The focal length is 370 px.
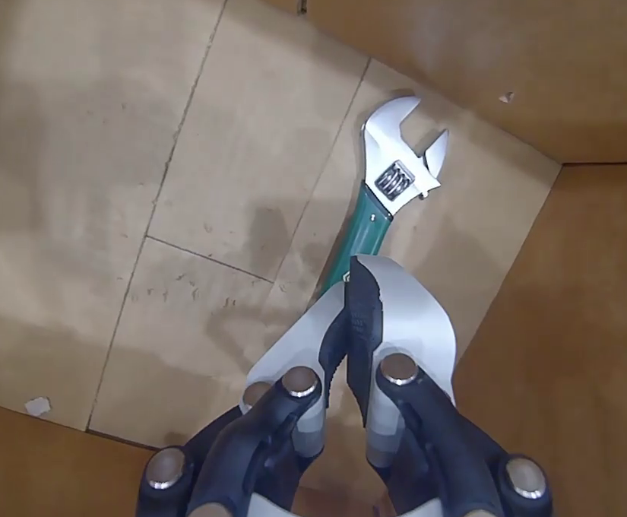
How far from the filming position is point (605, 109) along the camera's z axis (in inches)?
4.28

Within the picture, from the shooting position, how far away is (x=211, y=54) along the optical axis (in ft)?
0.529

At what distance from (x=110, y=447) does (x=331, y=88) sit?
0.206 meters

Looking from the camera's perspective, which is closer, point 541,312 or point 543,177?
point 541,312

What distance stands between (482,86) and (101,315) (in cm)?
19.5

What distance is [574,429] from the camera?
113mm

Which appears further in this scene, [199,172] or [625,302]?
[199,172]

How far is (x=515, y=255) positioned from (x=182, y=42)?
0.183 meters

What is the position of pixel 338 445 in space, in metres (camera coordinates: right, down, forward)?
(0.012, 0.108, 0.201)

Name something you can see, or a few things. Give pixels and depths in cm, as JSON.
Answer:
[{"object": "adjustable wrench", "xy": [397, 164], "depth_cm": 16.3}]

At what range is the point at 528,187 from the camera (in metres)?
0.176

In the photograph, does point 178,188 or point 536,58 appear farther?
point 178,188

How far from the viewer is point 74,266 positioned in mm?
176

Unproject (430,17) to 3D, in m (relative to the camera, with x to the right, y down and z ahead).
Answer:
(0.035, -0.074, 0.113)

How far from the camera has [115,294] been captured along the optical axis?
18.0 cm

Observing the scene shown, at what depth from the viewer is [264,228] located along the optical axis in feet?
0.579

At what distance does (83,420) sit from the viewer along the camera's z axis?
19.1cm

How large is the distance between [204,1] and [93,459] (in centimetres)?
21.3
